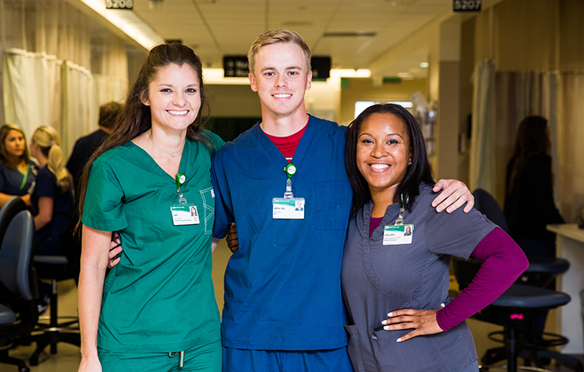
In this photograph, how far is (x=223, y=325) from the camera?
162 centimetres

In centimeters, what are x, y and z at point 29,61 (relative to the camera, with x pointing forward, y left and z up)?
(514, 252, 120)

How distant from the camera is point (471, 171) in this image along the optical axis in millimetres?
6051

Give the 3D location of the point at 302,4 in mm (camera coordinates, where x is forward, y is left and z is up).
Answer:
(6246, -117, 2123)

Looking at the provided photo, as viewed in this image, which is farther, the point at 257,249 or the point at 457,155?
the point at 457,155

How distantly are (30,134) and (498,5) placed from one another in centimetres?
525

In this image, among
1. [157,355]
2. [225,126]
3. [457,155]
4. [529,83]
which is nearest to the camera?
[157,355]

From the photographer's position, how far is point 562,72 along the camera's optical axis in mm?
5750

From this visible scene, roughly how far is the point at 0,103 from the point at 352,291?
4467 mm

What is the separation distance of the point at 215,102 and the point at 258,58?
26cm

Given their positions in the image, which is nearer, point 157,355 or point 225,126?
point 157,355

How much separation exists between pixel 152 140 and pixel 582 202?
5.36 meters

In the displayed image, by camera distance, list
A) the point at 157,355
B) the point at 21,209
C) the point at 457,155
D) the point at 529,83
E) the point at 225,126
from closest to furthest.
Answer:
the point at 157,355
the point at 21,209
the point at 529,83
the point at 457,155
the point at 225,126

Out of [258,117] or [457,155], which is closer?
[457,155]

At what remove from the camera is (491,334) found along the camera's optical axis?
12.7 ft

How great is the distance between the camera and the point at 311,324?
1.56m

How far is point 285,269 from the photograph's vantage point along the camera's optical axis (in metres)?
1.57

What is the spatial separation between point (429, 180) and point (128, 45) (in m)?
7.49

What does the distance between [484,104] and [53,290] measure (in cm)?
457

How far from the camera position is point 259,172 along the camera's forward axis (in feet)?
5.40

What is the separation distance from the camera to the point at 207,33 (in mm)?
8211

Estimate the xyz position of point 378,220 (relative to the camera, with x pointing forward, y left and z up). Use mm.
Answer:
(1615, -261, -105)

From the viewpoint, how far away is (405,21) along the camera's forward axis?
7219mm
